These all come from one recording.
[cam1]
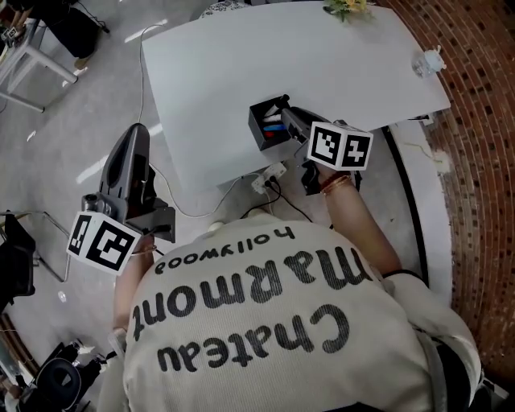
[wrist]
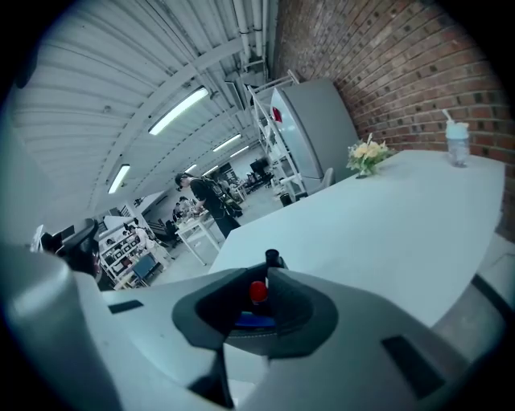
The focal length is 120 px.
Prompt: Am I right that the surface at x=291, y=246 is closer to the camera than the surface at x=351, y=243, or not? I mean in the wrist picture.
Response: nope

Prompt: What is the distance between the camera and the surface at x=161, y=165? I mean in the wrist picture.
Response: The picture puts the surface at x=161, y=165 at a depth of 10.9 ft.

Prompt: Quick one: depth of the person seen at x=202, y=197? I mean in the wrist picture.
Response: The distance from the camera to the person seen at x=202, y=197 is 5.4 ft.

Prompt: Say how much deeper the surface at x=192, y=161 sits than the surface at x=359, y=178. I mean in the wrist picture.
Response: The distance from the camera to the surface at x=192, y=161 minus the distance to the surface at x=359, y=178 comes out to 11.8 ft.

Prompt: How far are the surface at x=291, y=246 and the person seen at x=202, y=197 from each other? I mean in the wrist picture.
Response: A string stretched from the surface at x=291, y=246 to the person seen at x=202, y=197 would measure 5.3 ft.

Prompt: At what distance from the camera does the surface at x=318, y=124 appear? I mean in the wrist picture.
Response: The surface at x=318, y=124 is at a depth of 2.7 ft.

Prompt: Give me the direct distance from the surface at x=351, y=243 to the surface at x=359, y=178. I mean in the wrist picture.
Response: The straight-line distance between the surface at x=351, y=243 and the surface at x=359, y=178 is 1.4 ft.

